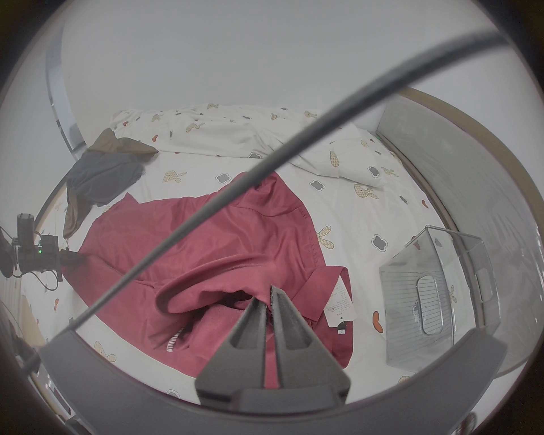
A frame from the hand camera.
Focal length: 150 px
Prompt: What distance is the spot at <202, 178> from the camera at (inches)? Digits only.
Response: 16.5

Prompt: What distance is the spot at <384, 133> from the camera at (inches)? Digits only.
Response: 29.9

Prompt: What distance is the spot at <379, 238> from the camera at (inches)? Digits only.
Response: 12.5

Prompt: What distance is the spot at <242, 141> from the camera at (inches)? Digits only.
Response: 18.9

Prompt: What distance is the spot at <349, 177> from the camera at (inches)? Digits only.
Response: 16.8

